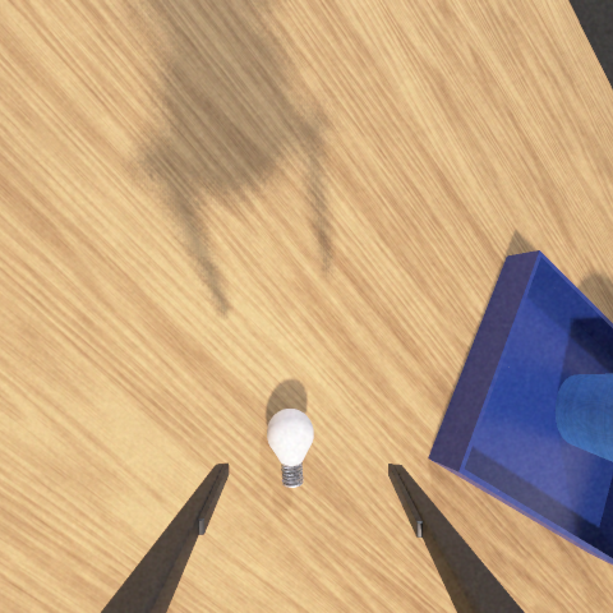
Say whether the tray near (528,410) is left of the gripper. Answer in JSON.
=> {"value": false}
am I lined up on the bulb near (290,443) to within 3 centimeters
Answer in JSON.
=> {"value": true}
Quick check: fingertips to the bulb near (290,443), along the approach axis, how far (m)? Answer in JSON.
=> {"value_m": 0.058}
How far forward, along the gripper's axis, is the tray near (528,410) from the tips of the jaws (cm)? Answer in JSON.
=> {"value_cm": 17.3}
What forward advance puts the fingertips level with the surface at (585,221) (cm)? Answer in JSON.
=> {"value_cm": 23.2}
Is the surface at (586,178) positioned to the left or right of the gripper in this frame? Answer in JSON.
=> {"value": "right"}
